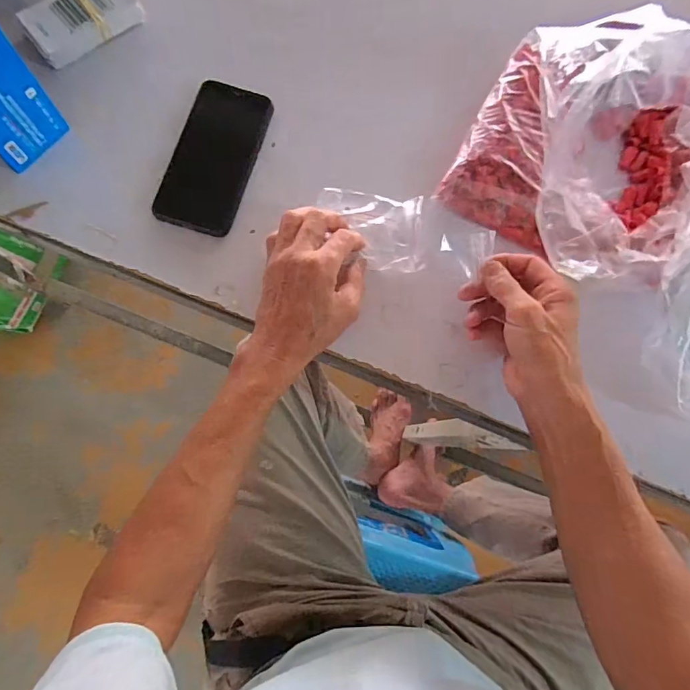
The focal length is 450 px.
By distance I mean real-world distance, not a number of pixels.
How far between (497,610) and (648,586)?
10.85 inches

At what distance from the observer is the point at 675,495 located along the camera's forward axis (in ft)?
1.438

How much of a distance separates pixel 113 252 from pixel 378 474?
2.128 feet

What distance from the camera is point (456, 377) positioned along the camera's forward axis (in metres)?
0.428

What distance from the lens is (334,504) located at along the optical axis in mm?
554

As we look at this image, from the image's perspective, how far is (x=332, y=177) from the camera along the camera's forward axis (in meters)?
0.470

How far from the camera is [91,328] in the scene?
1184 mm

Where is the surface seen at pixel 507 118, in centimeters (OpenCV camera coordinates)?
(16.1, -22.5, 46.6)

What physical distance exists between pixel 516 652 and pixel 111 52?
2.621ft

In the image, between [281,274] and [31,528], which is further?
[31,528]

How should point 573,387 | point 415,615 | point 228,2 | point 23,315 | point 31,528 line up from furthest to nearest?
1. point 23,315
2. point 31,528
3. point 228,2
4. point 415,615
5. point 573,387

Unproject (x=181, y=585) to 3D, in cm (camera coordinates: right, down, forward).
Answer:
(-12.2, 18.0, 32.5)

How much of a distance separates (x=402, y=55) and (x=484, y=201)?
20.0 cm

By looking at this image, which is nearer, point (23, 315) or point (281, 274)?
point (281, 274)

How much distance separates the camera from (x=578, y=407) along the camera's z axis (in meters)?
0.345

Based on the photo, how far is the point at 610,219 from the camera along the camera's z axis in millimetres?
438

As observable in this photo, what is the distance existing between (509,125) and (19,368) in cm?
130.8

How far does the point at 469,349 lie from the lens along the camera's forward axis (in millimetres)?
427

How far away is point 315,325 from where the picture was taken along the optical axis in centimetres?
38.0

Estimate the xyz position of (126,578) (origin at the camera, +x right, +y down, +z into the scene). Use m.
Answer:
(-0.152, 0.163, 0.300)

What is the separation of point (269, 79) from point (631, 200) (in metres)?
0.401

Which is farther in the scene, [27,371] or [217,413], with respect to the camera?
[27,371]

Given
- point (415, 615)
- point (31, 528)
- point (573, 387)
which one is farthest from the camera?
point (31, 528)
